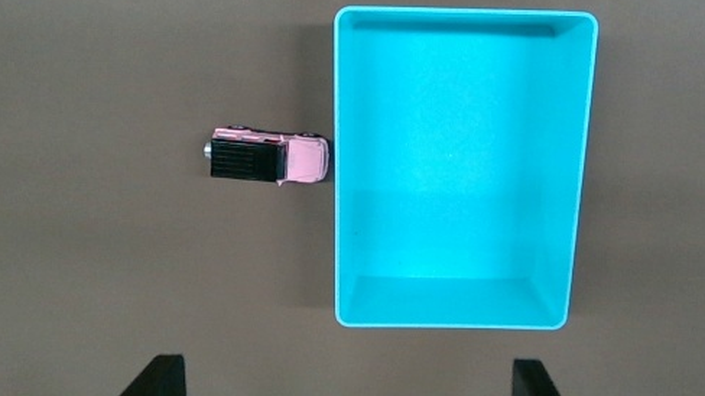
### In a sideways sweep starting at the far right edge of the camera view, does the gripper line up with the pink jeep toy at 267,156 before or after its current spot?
after

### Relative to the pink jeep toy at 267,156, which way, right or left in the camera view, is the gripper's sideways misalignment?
right

